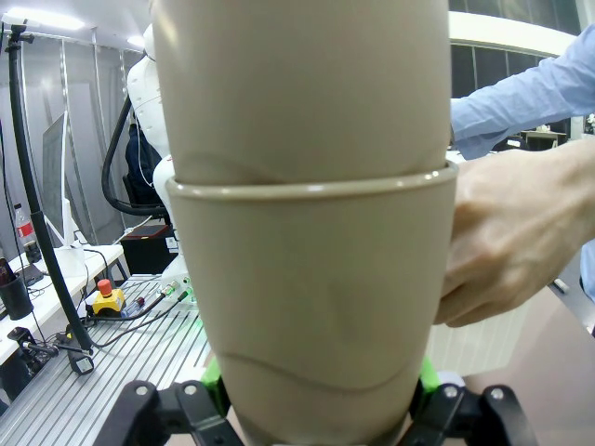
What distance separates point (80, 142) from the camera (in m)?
3.329

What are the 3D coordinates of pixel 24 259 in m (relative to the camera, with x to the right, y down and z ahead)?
(-1.104, 0.098, 1.023)

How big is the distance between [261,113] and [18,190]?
13.573 ft

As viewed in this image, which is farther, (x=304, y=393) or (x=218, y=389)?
(x=218, y=389)

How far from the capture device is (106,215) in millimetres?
3964

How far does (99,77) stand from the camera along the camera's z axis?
3.595 metres

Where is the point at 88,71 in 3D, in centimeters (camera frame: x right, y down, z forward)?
(-267.9, -212.5, 331.1)

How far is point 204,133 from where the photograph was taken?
59mm

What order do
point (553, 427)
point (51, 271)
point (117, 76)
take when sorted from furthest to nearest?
1. point (117, 76)
2. point (51, 271)
3. point (553, 427)

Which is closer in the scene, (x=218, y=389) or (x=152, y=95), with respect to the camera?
(x=218, y=389)

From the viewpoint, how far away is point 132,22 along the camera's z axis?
11.161 feet

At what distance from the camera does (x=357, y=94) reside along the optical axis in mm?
53

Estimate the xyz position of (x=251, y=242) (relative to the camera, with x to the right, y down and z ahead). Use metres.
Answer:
(-0.008, 0.001, 0.062)

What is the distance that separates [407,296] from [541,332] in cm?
49.6

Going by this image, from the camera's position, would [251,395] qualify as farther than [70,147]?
No

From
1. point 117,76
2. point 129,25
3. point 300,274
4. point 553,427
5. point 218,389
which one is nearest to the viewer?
point 300,274

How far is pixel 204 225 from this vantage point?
6.5 cm

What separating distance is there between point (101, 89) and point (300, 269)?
492.3cm

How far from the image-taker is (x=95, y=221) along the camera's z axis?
12.088ft

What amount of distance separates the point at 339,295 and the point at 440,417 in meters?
0.052

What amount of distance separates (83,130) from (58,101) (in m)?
0.591

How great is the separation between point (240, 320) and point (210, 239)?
1.9 centimetres

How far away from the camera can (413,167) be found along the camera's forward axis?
2.37 inches
